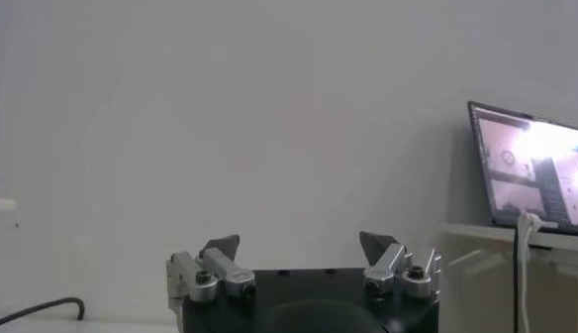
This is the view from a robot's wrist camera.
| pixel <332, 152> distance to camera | 63.5 centimetres |
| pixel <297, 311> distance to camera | 12.7 centimetres |
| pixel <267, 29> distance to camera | 62.8 centimetres |
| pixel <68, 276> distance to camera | 50.2 centimetres |
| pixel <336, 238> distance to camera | 61.6 centimetres |
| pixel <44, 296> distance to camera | 49.0 centimetres |
